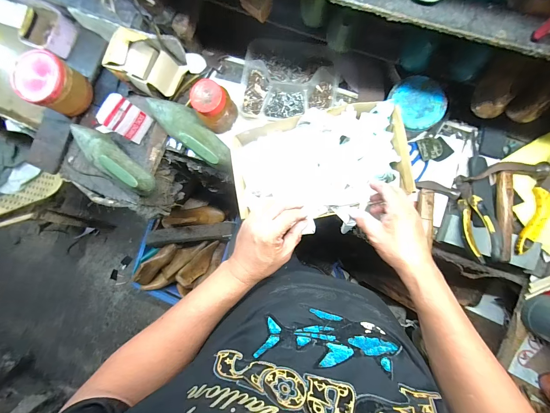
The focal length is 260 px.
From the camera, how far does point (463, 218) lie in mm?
519

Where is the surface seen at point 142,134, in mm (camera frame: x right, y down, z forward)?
(-328, -178, 630)

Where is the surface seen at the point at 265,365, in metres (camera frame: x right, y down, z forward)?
(-0.009, 0.151, 0.242)

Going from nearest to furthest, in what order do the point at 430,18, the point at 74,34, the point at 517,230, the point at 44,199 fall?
the point at 430,18
the point at 517,230
the point at 74,34
the point at 44,199

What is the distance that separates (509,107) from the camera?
451 millimetres

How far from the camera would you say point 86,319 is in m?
1.37

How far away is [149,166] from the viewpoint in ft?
2.08

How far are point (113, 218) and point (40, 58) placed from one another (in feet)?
3.08

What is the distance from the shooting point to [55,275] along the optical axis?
1419 mm

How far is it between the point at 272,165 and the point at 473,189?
434 millimetres

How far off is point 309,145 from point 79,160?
1.929 feet

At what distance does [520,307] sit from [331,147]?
0.54 metres

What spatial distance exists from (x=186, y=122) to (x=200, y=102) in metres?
0.08

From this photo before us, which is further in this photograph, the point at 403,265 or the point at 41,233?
the point at 41,233

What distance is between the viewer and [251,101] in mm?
589

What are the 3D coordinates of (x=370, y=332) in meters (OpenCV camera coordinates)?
(0.105, 0.137, 0.279)

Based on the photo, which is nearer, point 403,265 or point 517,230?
point 403,265

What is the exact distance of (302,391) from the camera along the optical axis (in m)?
0.22

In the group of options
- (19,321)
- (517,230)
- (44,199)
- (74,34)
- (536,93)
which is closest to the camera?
(536,93)

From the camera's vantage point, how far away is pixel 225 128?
1.935ft

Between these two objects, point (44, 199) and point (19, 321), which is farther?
point (19, 321)

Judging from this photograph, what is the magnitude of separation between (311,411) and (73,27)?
3.042ft

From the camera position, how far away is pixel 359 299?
326 mm
